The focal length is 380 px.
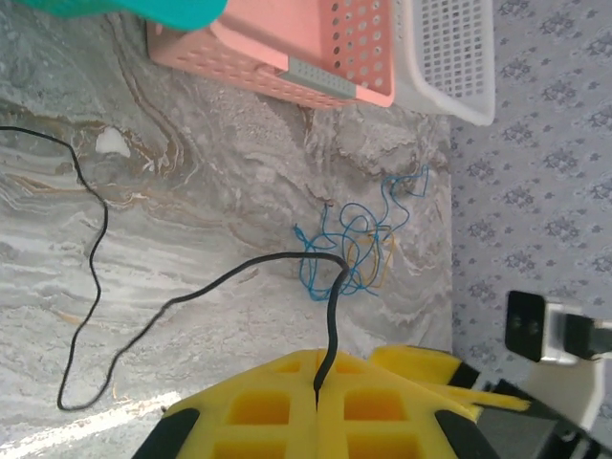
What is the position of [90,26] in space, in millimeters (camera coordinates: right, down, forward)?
(-138, -128, 232)

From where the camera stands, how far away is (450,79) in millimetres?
545

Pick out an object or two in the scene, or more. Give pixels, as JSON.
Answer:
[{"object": "thin black cable", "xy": [332, 316]}]

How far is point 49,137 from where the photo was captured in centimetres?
21.5

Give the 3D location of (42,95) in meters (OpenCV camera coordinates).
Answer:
(-0.154, -0.078, 0.213)

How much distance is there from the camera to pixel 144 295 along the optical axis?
0.26 metres

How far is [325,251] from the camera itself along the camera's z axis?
405 mm

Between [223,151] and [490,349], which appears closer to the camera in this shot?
[223,151]

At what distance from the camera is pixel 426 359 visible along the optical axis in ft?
0.83

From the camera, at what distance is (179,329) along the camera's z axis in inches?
10.83

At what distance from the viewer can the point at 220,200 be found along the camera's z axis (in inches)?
11.97

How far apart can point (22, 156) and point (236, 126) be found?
155 millimetres

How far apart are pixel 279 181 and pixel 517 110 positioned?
53.7 centimetres

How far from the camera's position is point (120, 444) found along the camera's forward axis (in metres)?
0.24

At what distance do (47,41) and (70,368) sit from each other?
19.2 centimetres

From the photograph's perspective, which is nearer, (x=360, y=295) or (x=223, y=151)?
(x=223, y=151)

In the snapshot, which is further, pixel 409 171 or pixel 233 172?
pixel 409 171

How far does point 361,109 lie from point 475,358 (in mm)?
532
